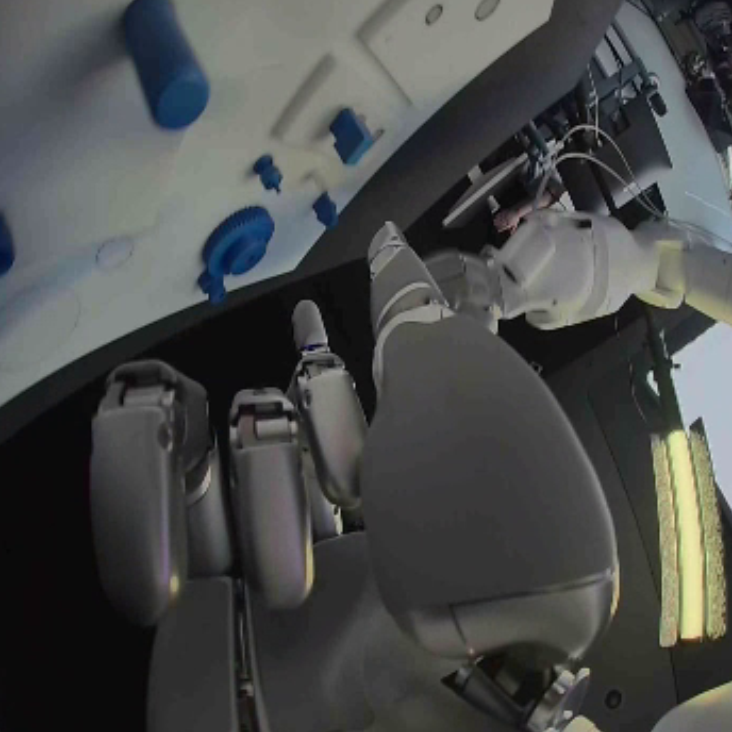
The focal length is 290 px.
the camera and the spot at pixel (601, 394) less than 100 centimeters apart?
no
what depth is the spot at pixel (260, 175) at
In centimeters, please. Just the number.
16.1
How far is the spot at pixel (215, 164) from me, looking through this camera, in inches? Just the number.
5.3
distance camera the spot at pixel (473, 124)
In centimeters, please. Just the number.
32.9
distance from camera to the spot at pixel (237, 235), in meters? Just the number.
0.191
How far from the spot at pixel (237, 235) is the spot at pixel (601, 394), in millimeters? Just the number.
2843
